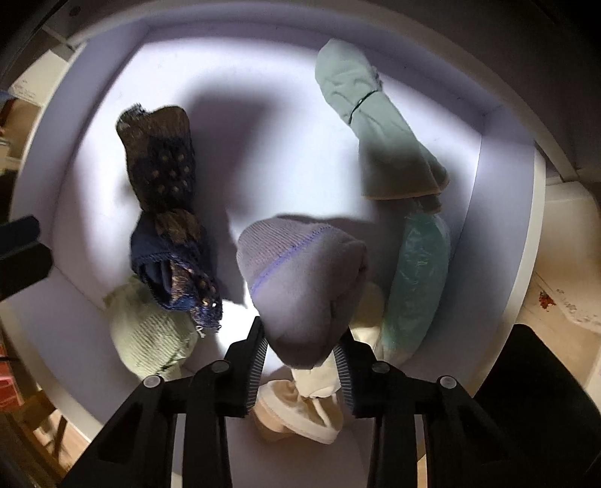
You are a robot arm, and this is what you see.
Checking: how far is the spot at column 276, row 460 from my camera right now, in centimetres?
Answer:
13.5 cm
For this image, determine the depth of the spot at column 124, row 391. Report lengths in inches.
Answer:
4.9 in
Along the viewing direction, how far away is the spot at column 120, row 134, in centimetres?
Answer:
10.0 cm
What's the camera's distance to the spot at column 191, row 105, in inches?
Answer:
6.3 in
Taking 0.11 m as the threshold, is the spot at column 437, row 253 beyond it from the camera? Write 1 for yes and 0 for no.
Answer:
1
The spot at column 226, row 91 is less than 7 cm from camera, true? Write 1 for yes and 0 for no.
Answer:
0
